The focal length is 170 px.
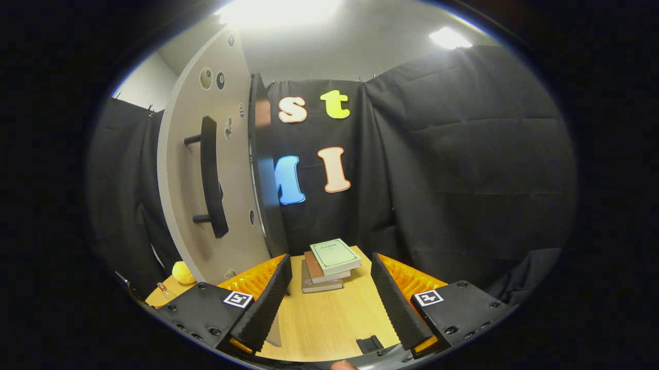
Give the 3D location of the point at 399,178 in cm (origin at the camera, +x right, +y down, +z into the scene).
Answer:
(38.3, -6.8, 86.2)

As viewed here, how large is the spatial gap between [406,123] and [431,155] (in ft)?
0.81

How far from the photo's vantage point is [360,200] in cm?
102.4

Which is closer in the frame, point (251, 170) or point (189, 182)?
point (189, 182)

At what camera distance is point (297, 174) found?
3.053ft

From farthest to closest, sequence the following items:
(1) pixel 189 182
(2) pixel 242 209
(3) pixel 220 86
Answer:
(2) pixel 242 209, (3) pixel 220 86, (1) pixel 189 182

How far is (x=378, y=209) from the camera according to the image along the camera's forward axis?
3.276ft

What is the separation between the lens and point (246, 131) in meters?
0.38

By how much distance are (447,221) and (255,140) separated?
0.89 meters

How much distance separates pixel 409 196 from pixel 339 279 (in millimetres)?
592

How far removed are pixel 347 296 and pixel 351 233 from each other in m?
0.54

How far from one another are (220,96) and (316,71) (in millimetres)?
1202

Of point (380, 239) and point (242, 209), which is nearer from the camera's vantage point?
point (242, 209)

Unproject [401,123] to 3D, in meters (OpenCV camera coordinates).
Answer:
(0.400, -0.419, 0.804)

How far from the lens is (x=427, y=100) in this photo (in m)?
0.62

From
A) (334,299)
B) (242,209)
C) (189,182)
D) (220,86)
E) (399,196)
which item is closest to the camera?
(189,182)

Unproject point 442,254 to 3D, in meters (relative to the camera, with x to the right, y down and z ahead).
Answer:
(0.592, 0.393, 0.660)

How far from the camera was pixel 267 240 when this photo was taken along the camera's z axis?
1.448ft

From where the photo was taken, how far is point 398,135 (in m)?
0.85

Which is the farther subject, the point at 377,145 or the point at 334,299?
the point at 377,145

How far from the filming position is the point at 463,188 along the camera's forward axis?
1.874 feet

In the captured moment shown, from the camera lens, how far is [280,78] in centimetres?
91.4

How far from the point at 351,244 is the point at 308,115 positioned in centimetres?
100.0
